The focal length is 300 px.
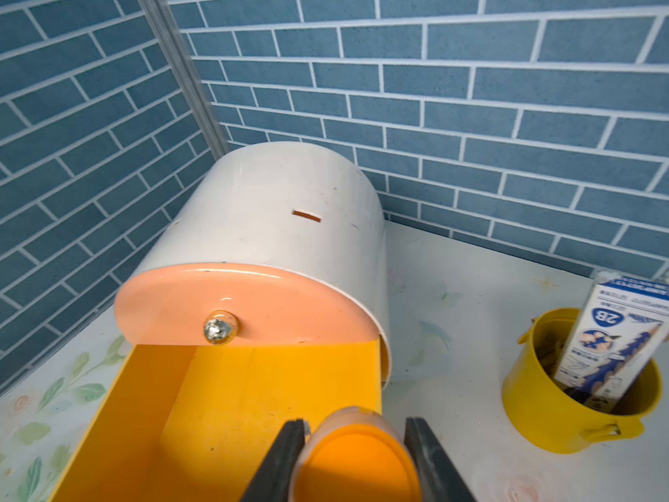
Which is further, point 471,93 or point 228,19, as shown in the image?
point 228,19

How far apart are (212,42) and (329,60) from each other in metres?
0.261

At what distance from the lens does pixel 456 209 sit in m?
0.516

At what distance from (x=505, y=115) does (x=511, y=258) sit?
0.213 metres

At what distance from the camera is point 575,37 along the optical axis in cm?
30.9

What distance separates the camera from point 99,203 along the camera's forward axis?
23.07 inches

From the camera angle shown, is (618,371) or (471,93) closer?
(618,371)

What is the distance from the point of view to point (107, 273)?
62.8cm

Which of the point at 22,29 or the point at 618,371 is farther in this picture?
the point at 22,29

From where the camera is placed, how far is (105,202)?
1.950 ft

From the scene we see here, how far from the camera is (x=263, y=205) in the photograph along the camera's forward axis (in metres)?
0.238

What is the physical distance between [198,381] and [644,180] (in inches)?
21.62

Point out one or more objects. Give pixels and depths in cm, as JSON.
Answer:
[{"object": "yellow bucket", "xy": [529, 400], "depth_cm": 27.3}]

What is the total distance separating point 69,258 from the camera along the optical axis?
0.569 metres

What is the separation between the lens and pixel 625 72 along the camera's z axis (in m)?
0.301

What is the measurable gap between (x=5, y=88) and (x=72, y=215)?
187mm

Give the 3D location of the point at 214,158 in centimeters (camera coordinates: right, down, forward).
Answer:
(-30.1, -21.7, 77.3)

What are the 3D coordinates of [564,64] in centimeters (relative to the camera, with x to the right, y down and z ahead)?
(25.7, -19.4, 32.7)
